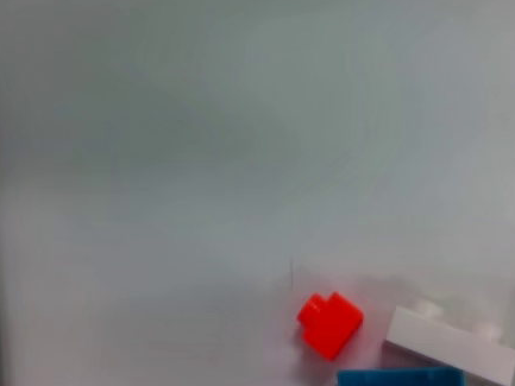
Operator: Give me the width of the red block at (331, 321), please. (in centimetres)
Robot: Maybe 1.4 centimetres.
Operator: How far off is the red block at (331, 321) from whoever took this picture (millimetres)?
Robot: About 192 millimetres from the camera.
